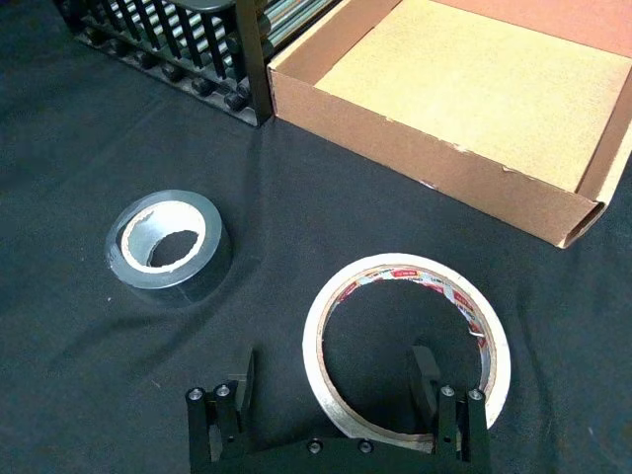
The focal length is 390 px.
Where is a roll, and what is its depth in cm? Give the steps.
Location: (194, 266)
Edge pixels: (113, 271), (224, 228)
Apparent size = √((224 - 113)² + (271 - 228)²) = 119 px
Actual size ≈ 5.7 cm
Distance from the camera = focal length · actual size / apparent size = 390 · 5.7 / 119 = 18.7 cm
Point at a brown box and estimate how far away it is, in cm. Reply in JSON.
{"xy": [504, 111], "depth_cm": 26.3}
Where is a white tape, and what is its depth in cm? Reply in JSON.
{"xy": [420, 271], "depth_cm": 19.4}
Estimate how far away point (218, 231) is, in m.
0.196
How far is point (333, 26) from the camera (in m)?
0.272
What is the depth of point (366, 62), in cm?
29.7
